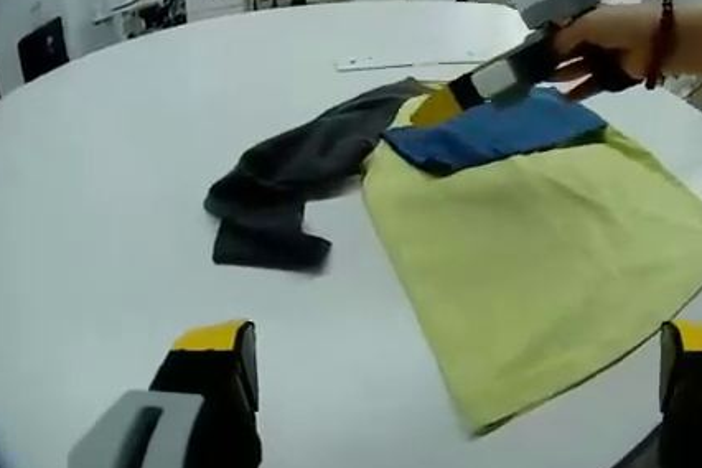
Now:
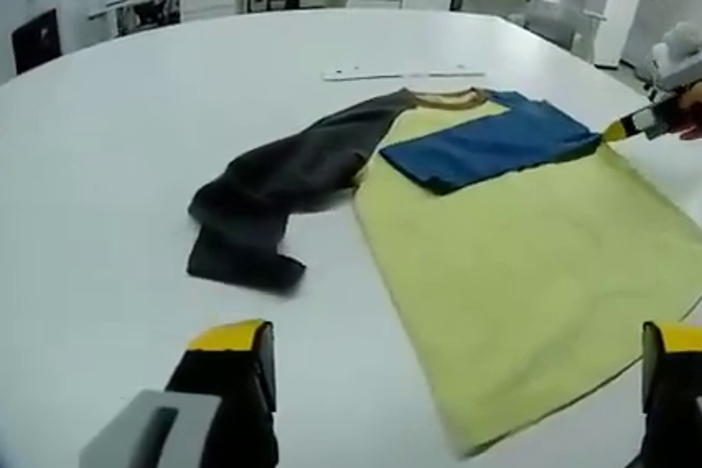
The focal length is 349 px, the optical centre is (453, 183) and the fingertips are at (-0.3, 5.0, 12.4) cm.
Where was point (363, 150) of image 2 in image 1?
[371, 137]
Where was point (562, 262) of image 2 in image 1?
[570, 242]
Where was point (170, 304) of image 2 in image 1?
[193, 292]
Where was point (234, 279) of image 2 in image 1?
[261, 263]
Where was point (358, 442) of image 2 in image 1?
[371, 422]
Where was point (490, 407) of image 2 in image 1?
[500, 386]
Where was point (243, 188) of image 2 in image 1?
[255, 178]
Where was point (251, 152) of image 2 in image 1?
[263, 143]
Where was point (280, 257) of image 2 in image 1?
[308, 238]
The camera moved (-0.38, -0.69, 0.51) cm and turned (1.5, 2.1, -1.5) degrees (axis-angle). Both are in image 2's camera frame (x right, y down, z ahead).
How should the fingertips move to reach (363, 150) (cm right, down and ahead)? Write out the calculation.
Match in image 1: (371, 137)
Lens distortion: small
Corrected for the turn = (371, 137) rotated by (-1.5, -2.1, 1.5) degrees = (359, 144)
Shift in y = 144 − 150 = -6 px, too small to triangulate
Depth ≈ 35.1 cm
Right of the camera ≈ -9.3 cm
Down from the camera ≈ -3.3 cm
From the fingertips = (right, down, depth) − fingertips = (-9.3, -3.3, 35.1) − (-0.3, 5.0, 12.4) = (-9.0, -8.3, 22.7) cm
Between the fingers? no
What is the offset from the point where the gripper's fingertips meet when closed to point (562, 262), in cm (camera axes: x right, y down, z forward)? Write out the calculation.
Match in image 1: (570, 242)
Lens distortion: small
Corrected for the turn = (570, 242) rotated by (-1.5, -2.1, 1.5) degrees = (555, 254)
Shift in y = 254 − 262 = -8 px, too small to triangulate
Depth ≈ 28.5 cm
Right of the camera ≈ 9.4 cm
Down from the camera ≈ 6.9 cm
From the fingertips = (right, down, depth) − fingertips = (9.4, 6.9, 28.5) − (-0.3, 5.0, 12.4) = (9.7, 1.9, 16.1) cm
Between the fingers? no
